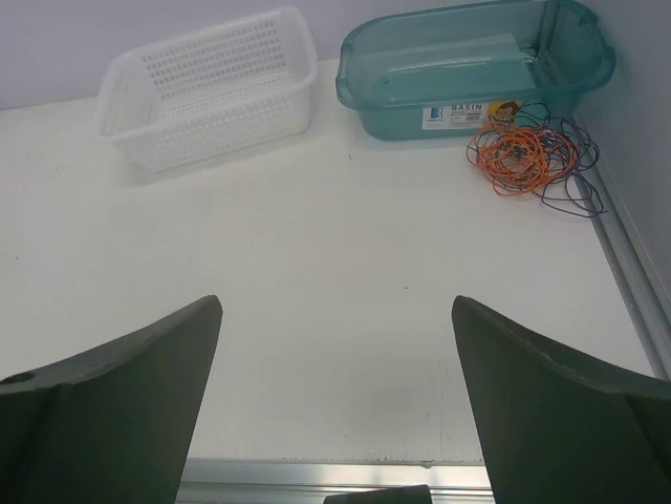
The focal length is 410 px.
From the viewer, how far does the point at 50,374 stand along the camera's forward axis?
74 millimetres

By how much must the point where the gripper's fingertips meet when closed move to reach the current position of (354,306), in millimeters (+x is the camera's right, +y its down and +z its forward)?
(22, 38, 323)

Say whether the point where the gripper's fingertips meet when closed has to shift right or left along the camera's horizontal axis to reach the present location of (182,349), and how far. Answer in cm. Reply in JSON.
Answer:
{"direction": "left", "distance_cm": 4.1}

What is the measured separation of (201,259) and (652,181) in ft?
1.832

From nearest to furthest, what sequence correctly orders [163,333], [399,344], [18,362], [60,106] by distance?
[163,333] < [399,344] < [18,362] < [60,106]

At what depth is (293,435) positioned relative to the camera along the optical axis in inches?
15.83

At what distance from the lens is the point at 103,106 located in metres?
0.640

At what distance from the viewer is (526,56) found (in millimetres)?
694

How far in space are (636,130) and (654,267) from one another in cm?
17.0

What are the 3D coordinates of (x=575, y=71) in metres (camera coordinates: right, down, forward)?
(0.355, -0.276, 0.603)

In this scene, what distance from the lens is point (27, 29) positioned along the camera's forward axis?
0.769 m

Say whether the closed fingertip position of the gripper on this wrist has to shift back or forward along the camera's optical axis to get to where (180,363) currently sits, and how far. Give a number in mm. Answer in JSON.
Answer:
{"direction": "back", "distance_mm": 38}

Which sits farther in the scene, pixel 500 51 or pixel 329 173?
pixel 500 51

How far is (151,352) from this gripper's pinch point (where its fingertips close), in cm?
6.9

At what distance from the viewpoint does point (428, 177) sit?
0.565m

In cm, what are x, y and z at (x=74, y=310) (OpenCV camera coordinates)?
(-34.8, 7.0, 53.9)

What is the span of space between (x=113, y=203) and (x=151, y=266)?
0.171 m

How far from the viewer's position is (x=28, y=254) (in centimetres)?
61.8

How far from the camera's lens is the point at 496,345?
0.109 meters

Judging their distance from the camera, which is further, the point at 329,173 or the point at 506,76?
the point at 506,76

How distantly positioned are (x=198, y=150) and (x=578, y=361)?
2.094 feet

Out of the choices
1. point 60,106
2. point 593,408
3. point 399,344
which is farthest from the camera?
point 60,106

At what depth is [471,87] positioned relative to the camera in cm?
66.7

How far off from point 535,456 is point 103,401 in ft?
0.291

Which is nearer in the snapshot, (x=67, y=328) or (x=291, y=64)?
(x=67, y=328)

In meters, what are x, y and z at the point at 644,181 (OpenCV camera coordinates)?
(0.360, -0.089, 0.474)

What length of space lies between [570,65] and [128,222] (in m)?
0.718
